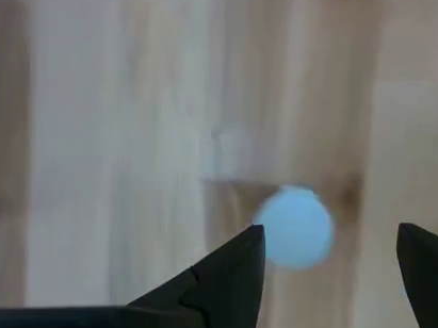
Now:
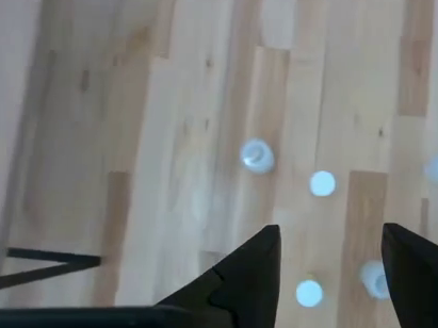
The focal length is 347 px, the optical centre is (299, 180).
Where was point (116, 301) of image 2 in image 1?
[32, 298]
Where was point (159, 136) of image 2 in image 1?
out of view
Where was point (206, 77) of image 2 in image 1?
out of view
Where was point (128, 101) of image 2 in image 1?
out of view
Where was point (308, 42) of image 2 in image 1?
out of view
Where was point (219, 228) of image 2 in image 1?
[249, 130]
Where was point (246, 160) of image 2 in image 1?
out of view
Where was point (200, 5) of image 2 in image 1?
out of view
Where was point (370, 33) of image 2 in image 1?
out of view
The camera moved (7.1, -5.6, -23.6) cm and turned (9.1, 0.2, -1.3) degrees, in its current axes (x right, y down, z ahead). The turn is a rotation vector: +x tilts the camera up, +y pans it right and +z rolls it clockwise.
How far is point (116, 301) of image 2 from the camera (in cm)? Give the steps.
Match in image 1: (32, 298)
Lens distortion: too large to triangulate
Depth by eye ≈ 40.7 cm
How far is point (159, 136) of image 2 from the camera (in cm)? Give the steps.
Match in image 1: out of view, so can't triangulate
Depth by eye ≈ 42.7 cm
